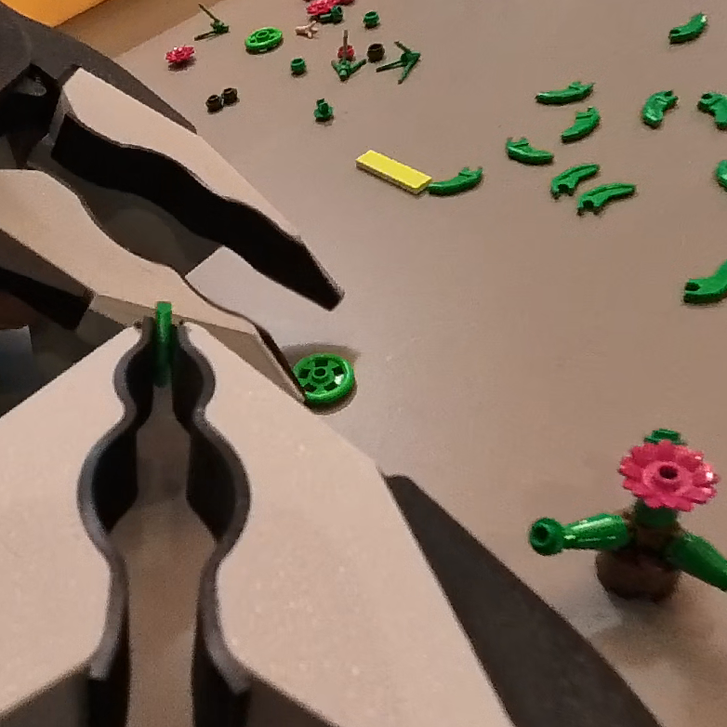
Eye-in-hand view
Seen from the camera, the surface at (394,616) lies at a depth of 8 centimetres.
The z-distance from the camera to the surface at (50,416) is 10 centimetres.
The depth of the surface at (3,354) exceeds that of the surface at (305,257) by 4 centimetres.
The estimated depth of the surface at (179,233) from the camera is 22 centimetres.
